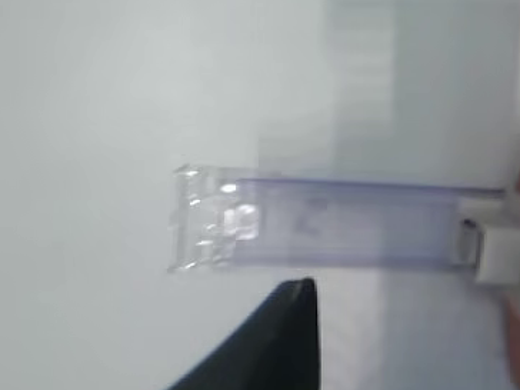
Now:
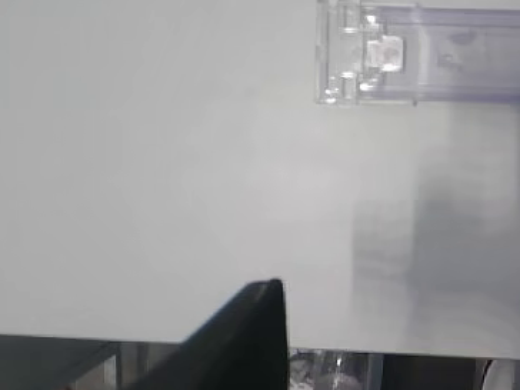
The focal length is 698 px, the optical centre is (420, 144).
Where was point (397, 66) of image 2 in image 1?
[254, 234]
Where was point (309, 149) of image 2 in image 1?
[164, 311]
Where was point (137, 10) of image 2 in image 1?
out of view
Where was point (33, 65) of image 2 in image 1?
out of view
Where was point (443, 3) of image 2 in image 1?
[300, 175]
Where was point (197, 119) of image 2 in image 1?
[46, 284]
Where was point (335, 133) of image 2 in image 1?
[190, 296]
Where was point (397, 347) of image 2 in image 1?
out of view
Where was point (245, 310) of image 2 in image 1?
on the gripper
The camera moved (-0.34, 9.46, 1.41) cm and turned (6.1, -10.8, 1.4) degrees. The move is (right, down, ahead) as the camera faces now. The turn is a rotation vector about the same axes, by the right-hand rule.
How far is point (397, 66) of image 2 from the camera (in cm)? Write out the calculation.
Same point in image 1: (254, 234)
Lens distortion: small
Corrected for the turn = (254, 234) rotated by (-6.1, 10.8, -1.4) degrees = (390, 310)
Shift in y = 310 - 66 = 244 px
Pixels from centre = 310 - 144 = 166 px
Depth = (focal length * move down - pixels from centre * move ahead) / shift = (698 * 9.46 - 166 * 1.41) / 244 = (6603.08 - 234.06) / 244 = 6369.02 / 244 = 26.1 cm
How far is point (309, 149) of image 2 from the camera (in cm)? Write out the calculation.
Same point in image 1: (164, 311)
Lens distortion: small
Corrected for the turn = (164, 311) rotated by (-6.1, 10.8, -1.4) degrees = (305, 386)
Shift in y = 386 - 149 = 237 px
Pixels from centre = 386 - 144 = 242 px
Depth = (focal length * move down - pixels from centre * move ahead) / shift = (698 * 9.46 - 242 * 1.41) / 237 = (6603.08 - 341.22) / 237 = 6261.86 / 237 = 26.4 cm
